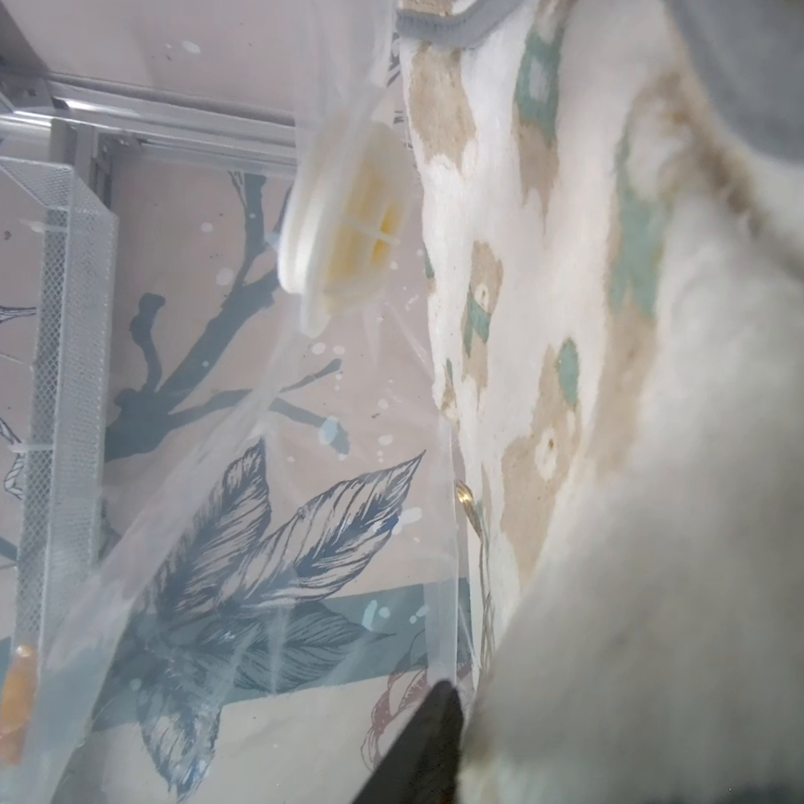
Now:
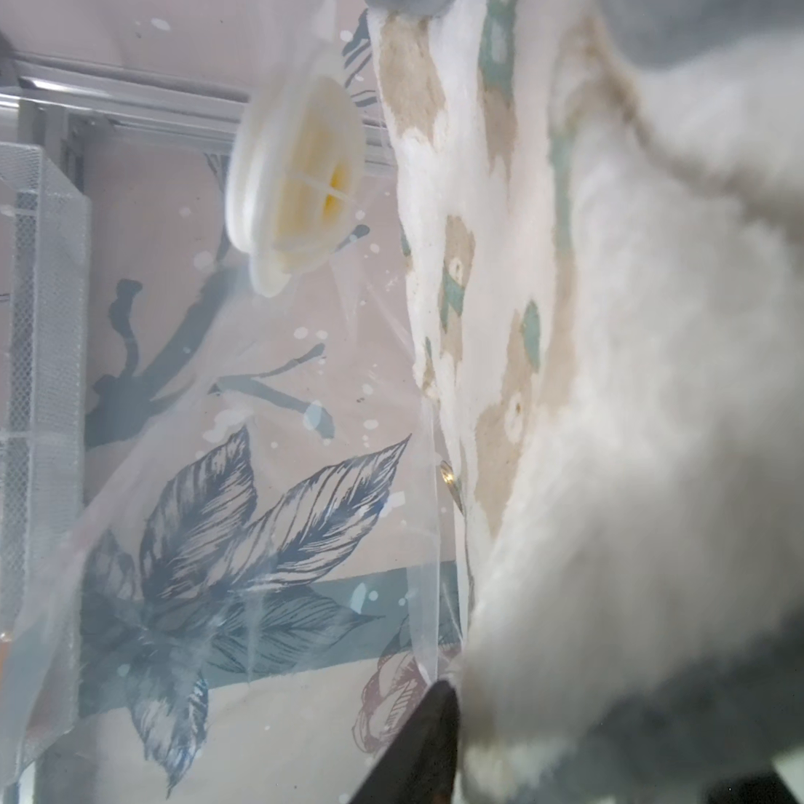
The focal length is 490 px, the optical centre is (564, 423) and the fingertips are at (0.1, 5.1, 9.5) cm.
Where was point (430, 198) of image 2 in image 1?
[456, 223]
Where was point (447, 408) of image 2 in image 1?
[468, 431]
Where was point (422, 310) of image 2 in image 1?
[444, 332]
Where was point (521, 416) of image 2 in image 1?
[554, 453]
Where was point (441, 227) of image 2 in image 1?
[467, 252]
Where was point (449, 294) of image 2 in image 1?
[473, 319]
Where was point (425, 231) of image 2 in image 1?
[449, 254]
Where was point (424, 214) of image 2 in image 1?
[449, 238]
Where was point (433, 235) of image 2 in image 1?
[458, 259]
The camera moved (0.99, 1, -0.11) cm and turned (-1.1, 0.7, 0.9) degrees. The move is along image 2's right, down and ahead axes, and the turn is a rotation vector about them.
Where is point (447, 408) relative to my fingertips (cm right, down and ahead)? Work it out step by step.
Match in image 1: (468, 431)
Lens distortion: small, but non-square pixels can throw off triangulation
Estimated depth ~ 28.6 cm
Right of the camera = (x - centre x) * depth / focal length = (447 - 564) * 28.6 / 490 = -6.8 cm
Down from the camera = (y - centre y) * depth / focal length = (408 - 423) * 28.6 / 490 = -0.9 cm
From the fingertips = (right, down, depth) - fingertips = (-6.8, -0.9, 28.6) - (0.1, 5.1, 9.5) = (-6.9, -6.0, 19.1) cm
Between the fingers? no
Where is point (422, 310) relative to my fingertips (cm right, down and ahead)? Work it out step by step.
Match in image 1: (444, 332)
Lens distortion: small, but non-square pixels can throw off triangulation
Estimated depth ~ 31.1 cm
Right of the camera ~ -9.0 cm
Down from the camera ~ -6.7 cm
From the fingertips = (right, down, depth) - fingertips = (-9.0, -6.7, 31.1) - (0.1, 5.1, 9.5) = (-9.1, -11.8, 21.6) cm
Between the fingers? no
